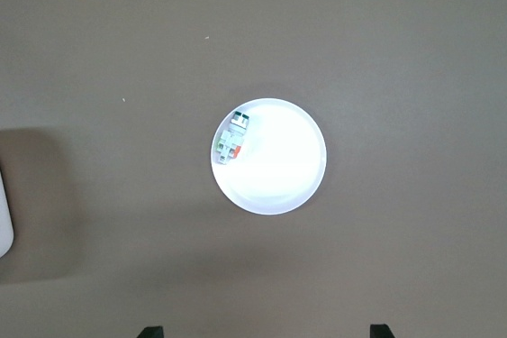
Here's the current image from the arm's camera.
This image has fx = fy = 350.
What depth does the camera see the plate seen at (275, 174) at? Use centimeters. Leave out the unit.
57.6
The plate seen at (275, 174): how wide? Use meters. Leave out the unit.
0.184
